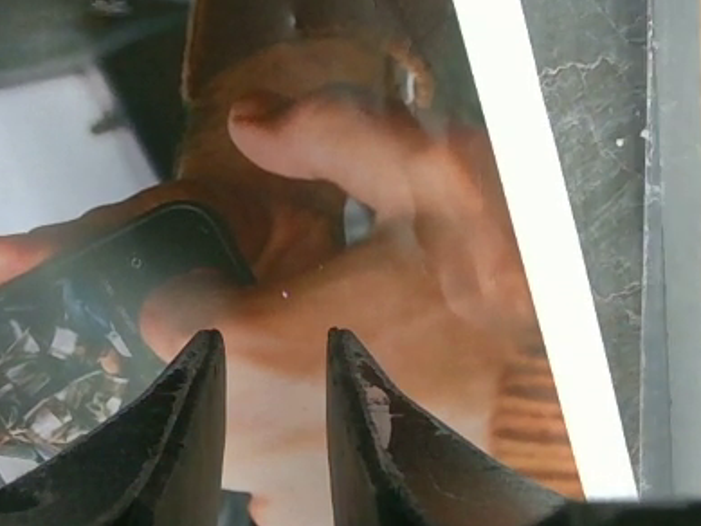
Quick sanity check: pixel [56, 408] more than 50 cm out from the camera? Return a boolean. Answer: false
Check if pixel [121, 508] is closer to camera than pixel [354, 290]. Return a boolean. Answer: true
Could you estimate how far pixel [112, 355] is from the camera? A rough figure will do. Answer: It's roughly 21 cm from the lens.
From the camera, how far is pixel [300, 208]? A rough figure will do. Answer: About 20 cm.
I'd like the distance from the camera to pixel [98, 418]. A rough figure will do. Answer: The camera is 21 cm from pixel [98, 418].
